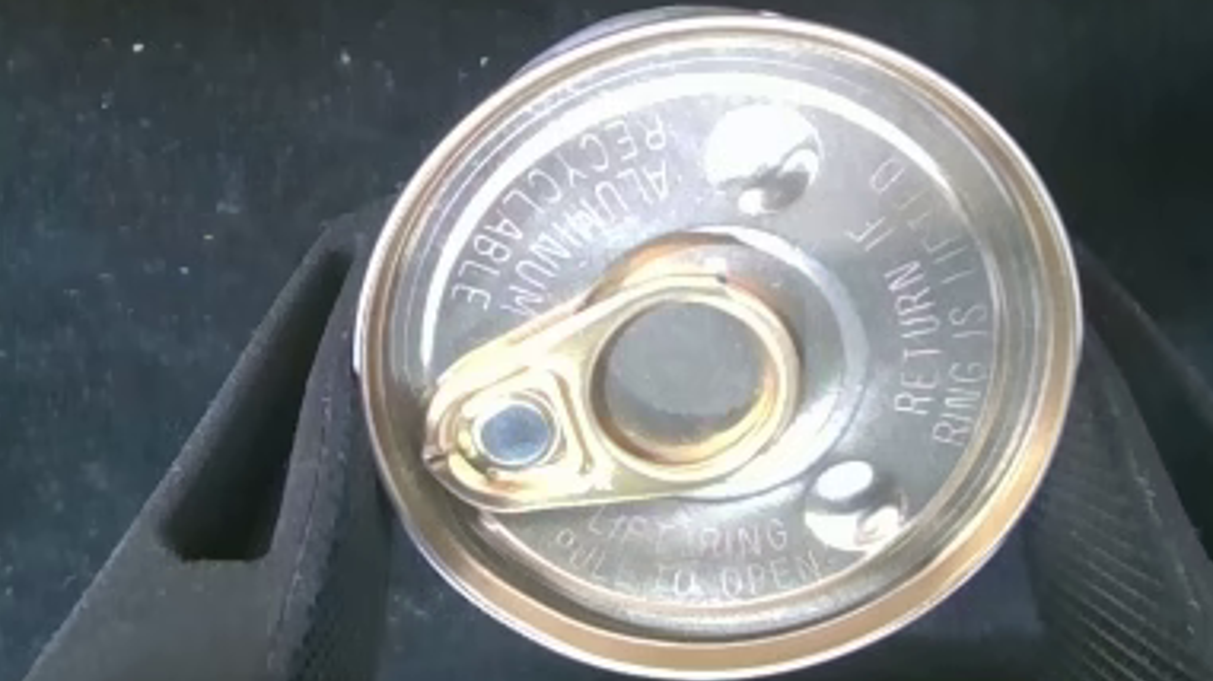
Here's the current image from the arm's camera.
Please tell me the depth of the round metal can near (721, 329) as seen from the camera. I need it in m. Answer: 0.100 m.
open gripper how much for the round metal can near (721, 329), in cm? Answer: 6.9 cm.
